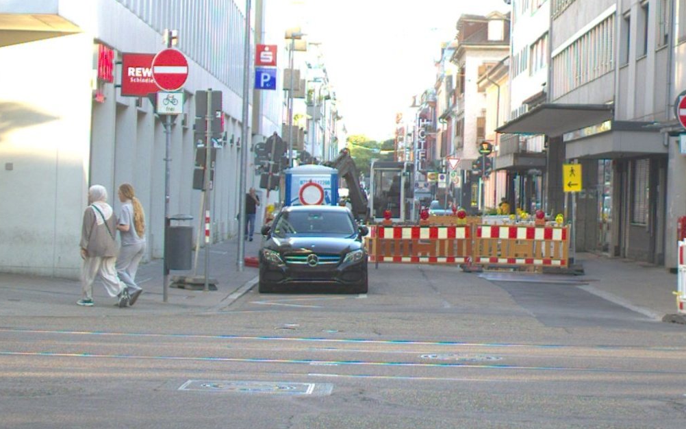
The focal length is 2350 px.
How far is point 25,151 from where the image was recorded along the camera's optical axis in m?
36.6

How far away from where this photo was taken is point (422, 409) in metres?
17.1

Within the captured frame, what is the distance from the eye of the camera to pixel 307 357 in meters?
22.5

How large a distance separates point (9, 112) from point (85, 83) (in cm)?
126

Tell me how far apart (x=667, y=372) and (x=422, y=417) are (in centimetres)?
580

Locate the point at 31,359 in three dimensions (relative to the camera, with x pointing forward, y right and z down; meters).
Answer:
(21.38, -2.83, 1.30)

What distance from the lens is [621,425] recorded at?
649 inches

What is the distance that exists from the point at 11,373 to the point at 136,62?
21.1 meters

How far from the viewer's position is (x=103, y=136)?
36576 millimetres

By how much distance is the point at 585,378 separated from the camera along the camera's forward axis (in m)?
21.1

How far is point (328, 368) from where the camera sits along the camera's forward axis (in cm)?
2148

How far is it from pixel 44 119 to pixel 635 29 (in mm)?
33578

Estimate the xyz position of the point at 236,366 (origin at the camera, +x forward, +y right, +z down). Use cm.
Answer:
(2114, -96, 137)

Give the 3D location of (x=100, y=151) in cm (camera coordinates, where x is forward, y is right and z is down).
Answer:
(3654, -375, -96)

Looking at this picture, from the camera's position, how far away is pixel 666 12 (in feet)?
199

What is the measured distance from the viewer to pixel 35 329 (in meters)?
26.1
